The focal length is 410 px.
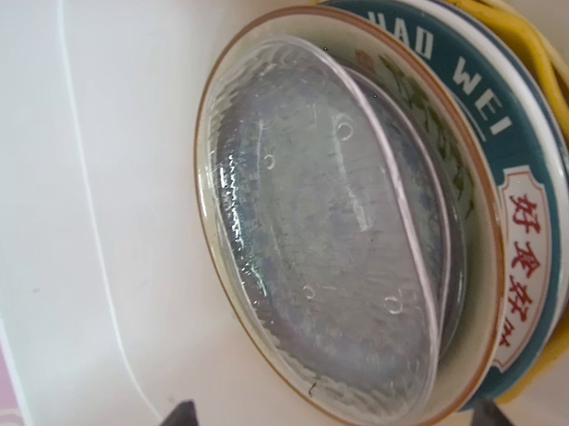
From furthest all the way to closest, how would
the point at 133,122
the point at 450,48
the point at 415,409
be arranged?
1. the point at 133,122
2. the point at 415,409
3. the point at 450,48

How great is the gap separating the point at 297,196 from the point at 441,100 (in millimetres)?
99

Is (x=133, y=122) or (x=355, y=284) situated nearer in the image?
(x=355, y=284)

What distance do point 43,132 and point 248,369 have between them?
15.8 centimetres

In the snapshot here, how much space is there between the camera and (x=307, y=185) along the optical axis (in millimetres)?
205

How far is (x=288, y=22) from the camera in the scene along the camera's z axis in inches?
6.34

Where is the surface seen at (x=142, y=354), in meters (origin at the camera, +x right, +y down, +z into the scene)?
(-0.079, 0.075, 0.251)

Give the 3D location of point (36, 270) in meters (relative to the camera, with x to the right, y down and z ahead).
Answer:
(-0.119, 0.025, 0.219)

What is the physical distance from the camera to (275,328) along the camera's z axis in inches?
9.25

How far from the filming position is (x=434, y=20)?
13.7cm

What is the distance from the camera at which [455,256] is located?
14.6 centimetres

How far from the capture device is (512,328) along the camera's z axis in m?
0.15

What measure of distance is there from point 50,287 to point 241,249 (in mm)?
95

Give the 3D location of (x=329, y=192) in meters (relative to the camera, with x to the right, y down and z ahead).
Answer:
(0.023, -0.009, 0.196)

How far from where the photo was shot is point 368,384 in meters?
0.19

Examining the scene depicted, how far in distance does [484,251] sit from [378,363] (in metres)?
0.08

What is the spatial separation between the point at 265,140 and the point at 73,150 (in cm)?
9.3

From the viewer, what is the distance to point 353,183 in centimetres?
18.2

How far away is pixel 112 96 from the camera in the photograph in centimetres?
21.2

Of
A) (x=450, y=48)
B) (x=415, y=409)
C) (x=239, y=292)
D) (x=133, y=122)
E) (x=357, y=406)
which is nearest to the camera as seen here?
(x=450, y=48)

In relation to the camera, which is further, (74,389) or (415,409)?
(74,389)

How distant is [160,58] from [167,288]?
12.3cm

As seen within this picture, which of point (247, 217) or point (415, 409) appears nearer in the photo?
point (415, 409)
